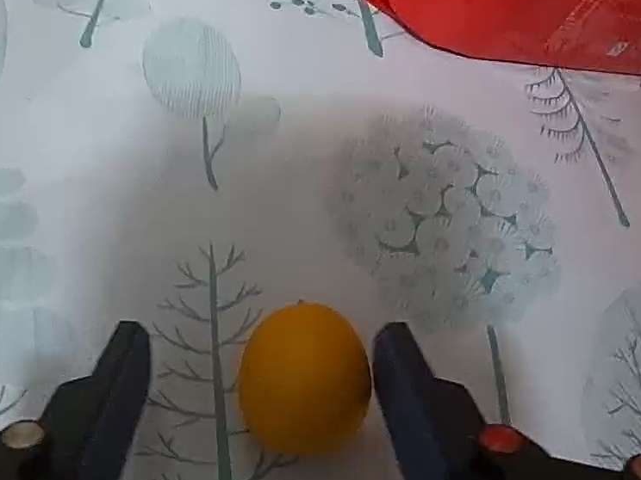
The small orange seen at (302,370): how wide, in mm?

roughly 30 mm

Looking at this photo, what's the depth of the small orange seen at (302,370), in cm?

roughly 11.1 cm

